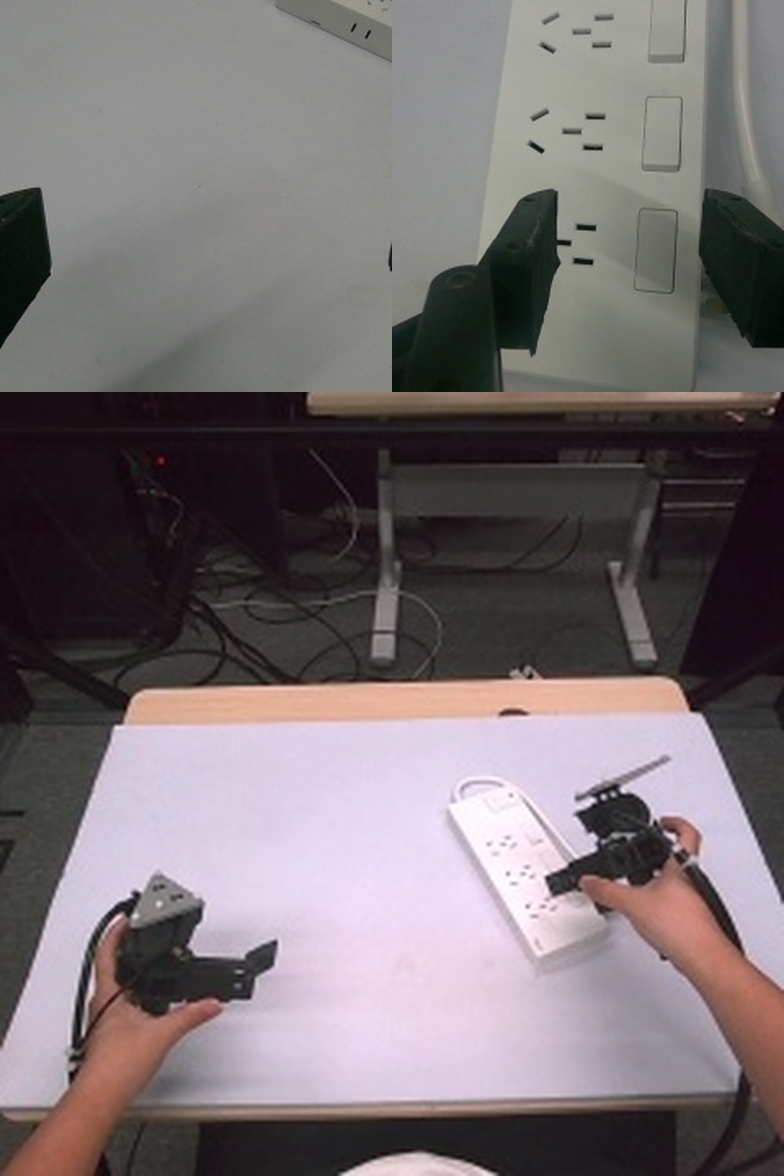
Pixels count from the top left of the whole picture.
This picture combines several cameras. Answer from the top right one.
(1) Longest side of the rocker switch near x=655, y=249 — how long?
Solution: approx. 2.9 cm
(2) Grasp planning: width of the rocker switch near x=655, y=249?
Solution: approx. 1.4 cm
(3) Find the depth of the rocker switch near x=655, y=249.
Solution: approx. 12.8 cm
